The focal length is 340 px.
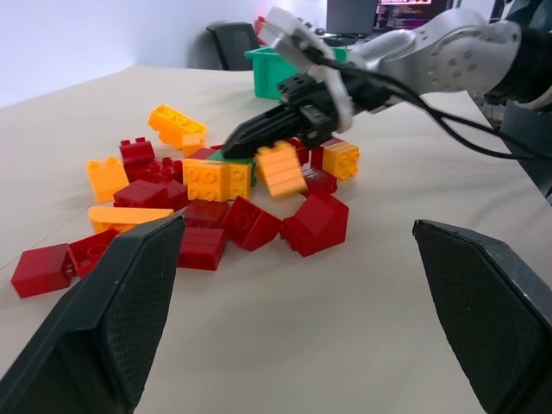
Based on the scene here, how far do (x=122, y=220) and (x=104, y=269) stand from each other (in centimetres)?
18.3

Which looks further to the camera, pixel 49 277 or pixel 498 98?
pixel 498 98

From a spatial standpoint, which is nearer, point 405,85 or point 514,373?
point 514,373

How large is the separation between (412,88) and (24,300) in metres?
0.33

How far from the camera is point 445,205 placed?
30.5 cm

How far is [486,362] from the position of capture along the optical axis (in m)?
0.07

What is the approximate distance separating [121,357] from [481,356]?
0.07m

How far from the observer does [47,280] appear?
0.703 feet

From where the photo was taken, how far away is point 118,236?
0.08 metres

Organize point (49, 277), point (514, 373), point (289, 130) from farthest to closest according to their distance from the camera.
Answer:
point (289, 130) > point (49, 277) > point (514, 373)

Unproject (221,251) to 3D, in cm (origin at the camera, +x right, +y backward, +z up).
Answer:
(-4.0, -24.9, -3.1)

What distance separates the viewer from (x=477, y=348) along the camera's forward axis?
0.07 m

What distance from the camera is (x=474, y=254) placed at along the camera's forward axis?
72mm

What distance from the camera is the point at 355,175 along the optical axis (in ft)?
1.17

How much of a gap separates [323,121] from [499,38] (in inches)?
6.04

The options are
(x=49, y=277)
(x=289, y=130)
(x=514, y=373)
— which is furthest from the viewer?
(x=289, y=130)

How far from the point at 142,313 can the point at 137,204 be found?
206 mm

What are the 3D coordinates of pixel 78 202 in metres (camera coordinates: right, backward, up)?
(-0.186, -0.319, 0.006)

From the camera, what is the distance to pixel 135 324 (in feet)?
0.22

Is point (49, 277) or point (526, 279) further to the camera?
point (49, 277)

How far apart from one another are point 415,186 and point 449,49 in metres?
0.12

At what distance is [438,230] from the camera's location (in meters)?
0.09

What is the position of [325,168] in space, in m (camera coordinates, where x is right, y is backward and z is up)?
(0.048, -0.332, 0.039)
